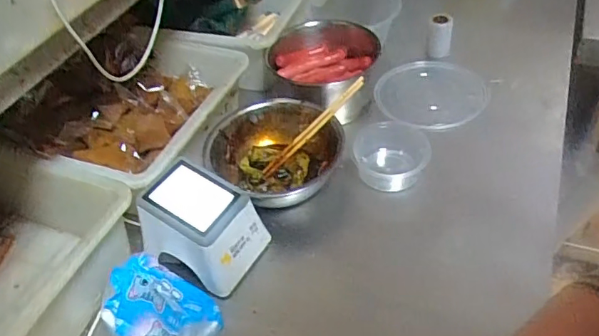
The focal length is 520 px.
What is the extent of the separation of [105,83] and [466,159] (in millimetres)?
542

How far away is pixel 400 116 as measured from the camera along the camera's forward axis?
79.5cm

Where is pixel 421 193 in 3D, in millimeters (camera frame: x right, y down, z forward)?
(168, 35, 716)

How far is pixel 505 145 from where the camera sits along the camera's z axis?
0.787 m

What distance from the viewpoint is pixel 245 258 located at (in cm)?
61.5

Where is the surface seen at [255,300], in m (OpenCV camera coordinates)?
(-0.053, 0.160, 0.620)

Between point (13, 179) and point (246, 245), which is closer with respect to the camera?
point (246, 245)

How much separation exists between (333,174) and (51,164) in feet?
1.127

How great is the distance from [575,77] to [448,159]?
37.1 centimetres

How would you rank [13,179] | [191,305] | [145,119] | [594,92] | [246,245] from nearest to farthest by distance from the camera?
[191,305], [246,245], [13,179], [145,119], [594,92]

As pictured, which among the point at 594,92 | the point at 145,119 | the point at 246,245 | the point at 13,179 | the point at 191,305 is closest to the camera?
the point at 191,305

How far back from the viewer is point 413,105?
815 mm

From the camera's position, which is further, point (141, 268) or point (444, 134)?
point (444, 134)

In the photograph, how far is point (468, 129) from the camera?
0.797 m

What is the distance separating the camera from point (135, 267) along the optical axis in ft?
1.878

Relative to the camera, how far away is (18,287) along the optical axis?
62.4 centimetres

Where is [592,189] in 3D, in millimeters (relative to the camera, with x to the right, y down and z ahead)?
(602, 43, 1063)

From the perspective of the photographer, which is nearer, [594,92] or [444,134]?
[444,134]

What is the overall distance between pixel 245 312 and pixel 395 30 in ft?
1.928

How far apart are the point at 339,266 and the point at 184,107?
0.337 m

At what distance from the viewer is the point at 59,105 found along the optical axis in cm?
66.7

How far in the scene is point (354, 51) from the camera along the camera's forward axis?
2.782 feet

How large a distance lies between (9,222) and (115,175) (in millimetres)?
204
